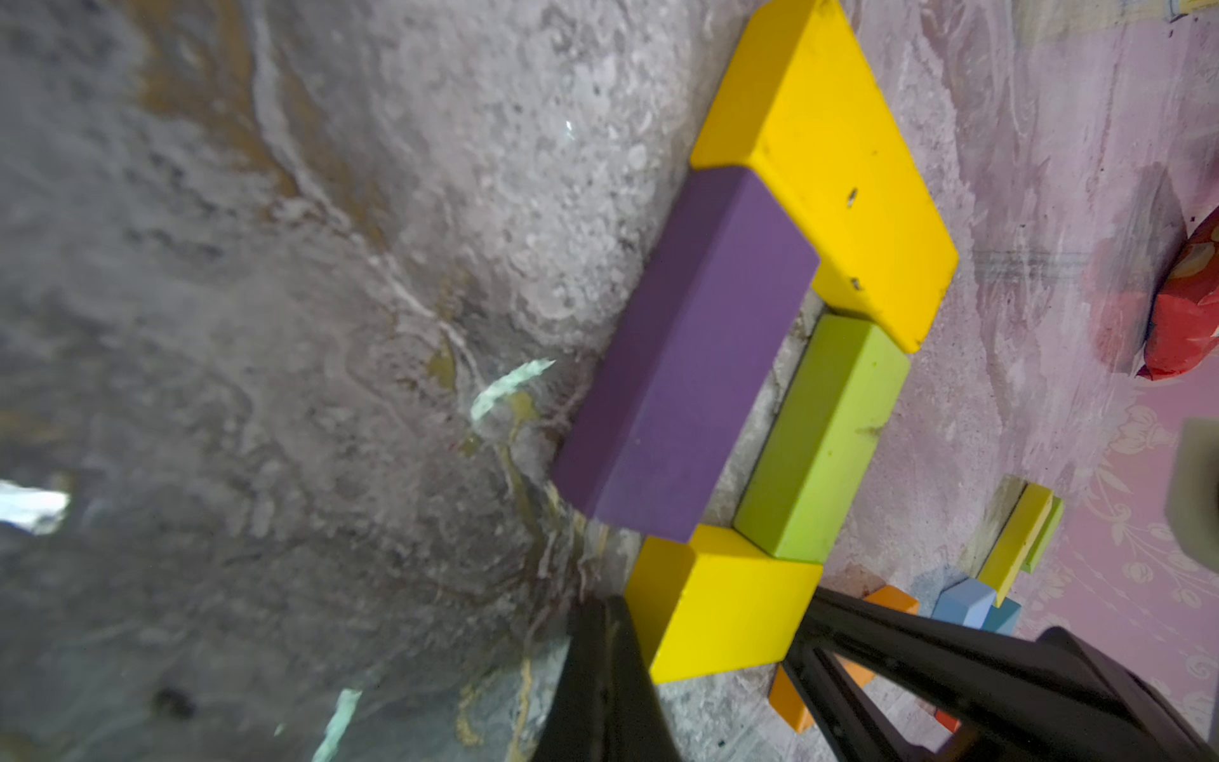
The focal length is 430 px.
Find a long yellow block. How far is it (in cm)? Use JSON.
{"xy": [802, 122], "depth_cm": 7.2}
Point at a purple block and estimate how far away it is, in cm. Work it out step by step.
Location: (713, 308)
Edge pixels: (611, 524), (768, 190)
Size in the image = sqrt((768 - 611)**2 + (524 - 190)**2) = 369 px
True size ~ 5.9 cm
Depth = focal length * true size / size in the image = 430 * 5.9 / 369 = 6.9 cm
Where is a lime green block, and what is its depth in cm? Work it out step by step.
Location: (852, 371)
Edge pixels: (773, 555), (873, 324)
Size in the image = sqrt((873 - 773)**2 + (555 - 324)**2) = 252 px
True size ~ 5.9 cm
Depth = focal length * true size / size in the image = 430 * 5.9 / 252 = 10.1 cm
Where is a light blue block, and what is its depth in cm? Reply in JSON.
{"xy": [962, 604], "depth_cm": 26.4}
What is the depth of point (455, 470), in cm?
7.1
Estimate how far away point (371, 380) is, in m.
0.06
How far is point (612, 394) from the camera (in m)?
0.07
